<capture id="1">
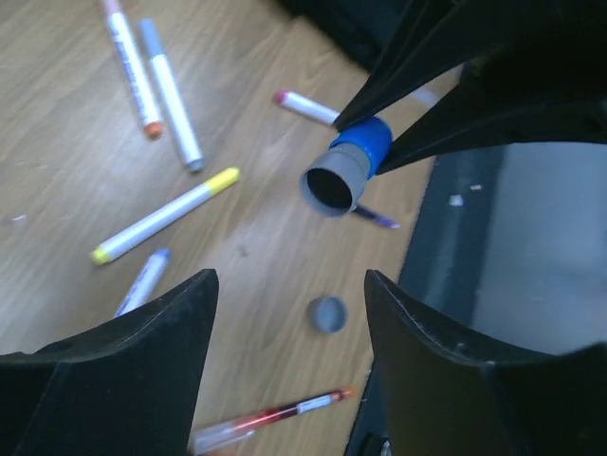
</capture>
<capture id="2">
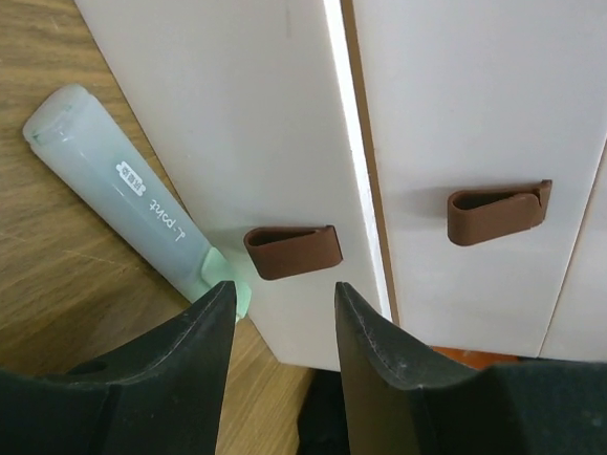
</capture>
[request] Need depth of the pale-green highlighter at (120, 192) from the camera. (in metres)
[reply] 0.123
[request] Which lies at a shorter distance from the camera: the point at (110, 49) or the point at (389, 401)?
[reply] point at (389, 401)
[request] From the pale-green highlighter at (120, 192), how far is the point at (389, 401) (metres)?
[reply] 0.102
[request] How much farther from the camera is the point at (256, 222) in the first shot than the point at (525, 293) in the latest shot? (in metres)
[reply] 0.124
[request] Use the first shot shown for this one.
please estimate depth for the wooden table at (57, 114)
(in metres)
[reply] 0.251
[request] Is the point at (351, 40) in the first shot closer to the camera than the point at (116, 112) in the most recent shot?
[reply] No
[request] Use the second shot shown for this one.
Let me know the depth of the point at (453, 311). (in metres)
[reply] 0.219
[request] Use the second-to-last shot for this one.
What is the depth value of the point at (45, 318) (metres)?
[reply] 0.227
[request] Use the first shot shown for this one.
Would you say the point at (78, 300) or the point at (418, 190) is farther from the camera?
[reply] point at (418, 190)
